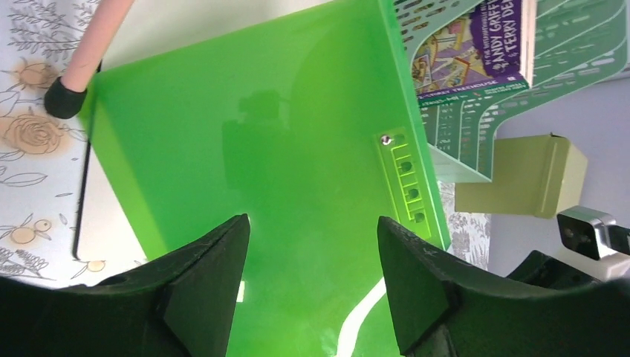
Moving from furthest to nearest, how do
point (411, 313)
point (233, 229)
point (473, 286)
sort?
point (233, 229), point (411, 313), point (473, 286)

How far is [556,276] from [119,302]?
1.205 feet

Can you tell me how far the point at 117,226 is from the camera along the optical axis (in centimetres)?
24.1

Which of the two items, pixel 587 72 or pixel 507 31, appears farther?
pixel 587 72

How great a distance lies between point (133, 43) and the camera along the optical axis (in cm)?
25.2

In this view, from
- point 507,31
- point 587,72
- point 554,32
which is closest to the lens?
point 507,31

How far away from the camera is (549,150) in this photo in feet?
1.893

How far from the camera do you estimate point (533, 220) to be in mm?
819

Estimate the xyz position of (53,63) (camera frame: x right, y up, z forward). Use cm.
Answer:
(-18.1, 8.1, 21.8)

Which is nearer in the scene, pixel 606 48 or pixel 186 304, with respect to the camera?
pixel 186 304

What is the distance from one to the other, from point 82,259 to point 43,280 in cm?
2.4

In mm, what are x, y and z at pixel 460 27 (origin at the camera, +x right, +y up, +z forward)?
(163, 176, 360)

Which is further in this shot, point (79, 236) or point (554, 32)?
point (554, 32)

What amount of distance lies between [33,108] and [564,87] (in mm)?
704

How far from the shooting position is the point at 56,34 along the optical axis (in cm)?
21.9

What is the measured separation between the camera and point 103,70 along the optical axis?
0.236 metres

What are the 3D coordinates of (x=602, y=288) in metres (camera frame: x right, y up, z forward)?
(0.033, -0.012, 0.037)

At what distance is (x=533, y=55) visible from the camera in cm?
35.1

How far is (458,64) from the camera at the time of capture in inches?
14.15

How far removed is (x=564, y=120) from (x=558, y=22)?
1.720ft

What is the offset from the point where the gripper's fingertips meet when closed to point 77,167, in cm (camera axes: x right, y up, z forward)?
(-16.9, 2.9, 7.8)

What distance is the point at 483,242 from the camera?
2.709 feet

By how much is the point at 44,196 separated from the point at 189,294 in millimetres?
204

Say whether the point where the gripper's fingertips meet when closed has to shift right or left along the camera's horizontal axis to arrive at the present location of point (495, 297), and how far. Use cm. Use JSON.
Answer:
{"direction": "right", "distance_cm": 3.2}

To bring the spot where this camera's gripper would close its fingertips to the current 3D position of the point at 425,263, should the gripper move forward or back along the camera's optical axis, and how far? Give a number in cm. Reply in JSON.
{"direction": "back", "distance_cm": 6.2}

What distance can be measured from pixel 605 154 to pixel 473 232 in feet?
1.195

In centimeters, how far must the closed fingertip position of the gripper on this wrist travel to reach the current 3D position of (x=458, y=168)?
44.4
